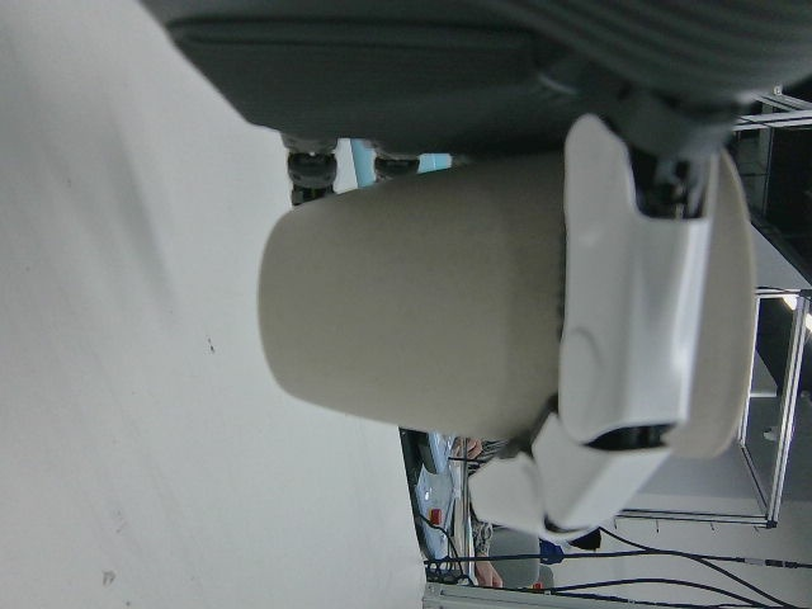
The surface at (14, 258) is 0.0 inches above the table.
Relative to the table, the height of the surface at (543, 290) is 8.6 inches.
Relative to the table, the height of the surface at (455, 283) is 8.0 inches.
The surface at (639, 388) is 9.1 inches above the table.
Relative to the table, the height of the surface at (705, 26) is 9.3 inches.
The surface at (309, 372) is 6.5 inches above the table.
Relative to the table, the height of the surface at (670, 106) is 9.2 inches.
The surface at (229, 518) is 0.0 inches above the table.
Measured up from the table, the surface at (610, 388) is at 9.0 inches.
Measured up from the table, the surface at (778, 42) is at 9.6 inches.
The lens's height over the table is 8.8 inches.
